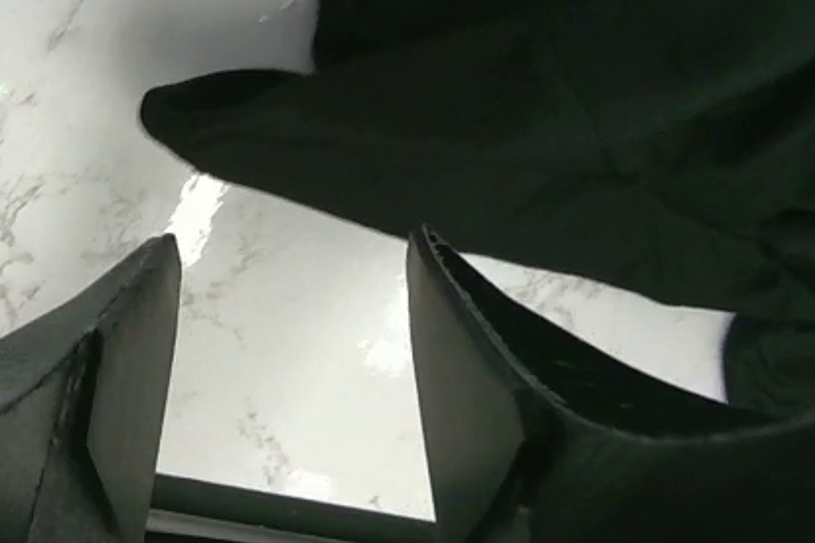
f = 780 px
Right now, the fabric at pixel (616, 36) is 14 centimeters from the gripper tips.
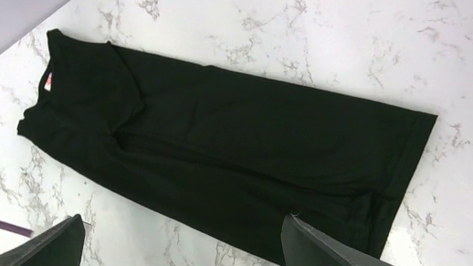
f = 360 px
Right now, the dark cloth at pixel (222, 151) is 33 centimeters from the gripper tips.
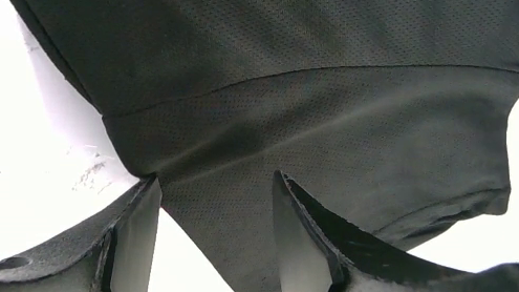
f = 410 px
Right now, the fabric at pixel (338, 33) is 7 centimeters from the gripper tips.
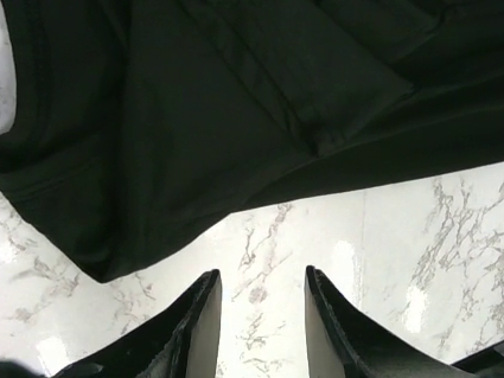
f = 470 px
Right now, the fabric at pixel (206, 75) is 11 centimeters from the gripper tips.
